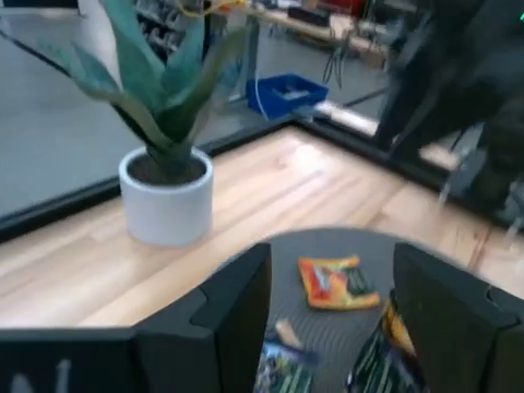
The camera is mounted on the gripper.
How far ahead of the fingertips, in the direction they point, is the potted plant @ (167, 164)?
=> 0.250 m
Where does the potted plant @ (167, 164) sit laterally compared with the fingertips?
=> 0.147 m to the left
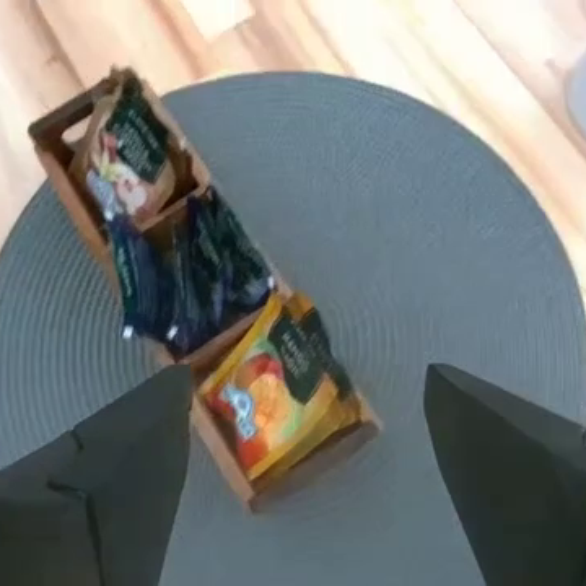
How far ahead of the fingertips, in the direction they point, is the brown wooden tray @ (236, 472)?
=> 0.110 m
Where does the brown wooden tray @ (236, 472) sit laterally compared with the fingertips?
=> 0.024 m to the left
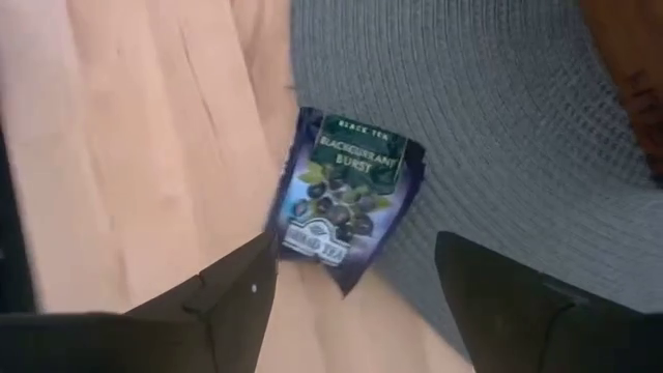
How far ahead of the fingertips, in the direction they point, is the dark blue sachet @ (344, 199)?
=> 0.040 m
Where does the dark blue sachet @ (344, 199) sit laterally compared with the fingertips?
=> 0.004 m to the left
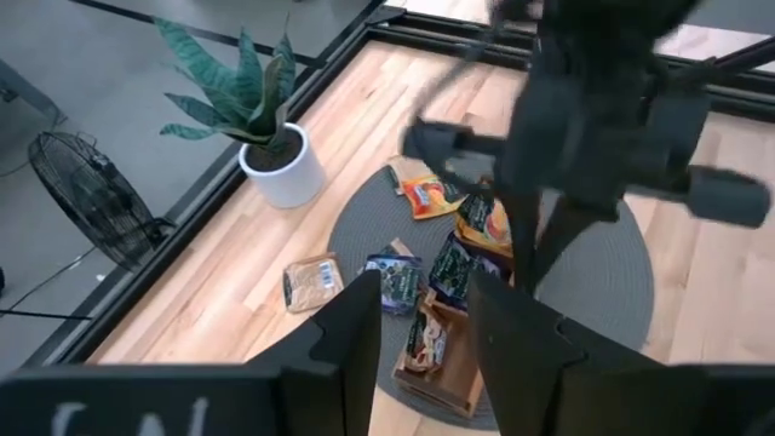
How far ahead of the fingertips, in the direction they point, is the orange sachet @ (430, 195)?
=> 0.397 m
Where does the orange sachet @ (430, 195) sit laterally compared with the fingertips?
=> 0.040 m to the right
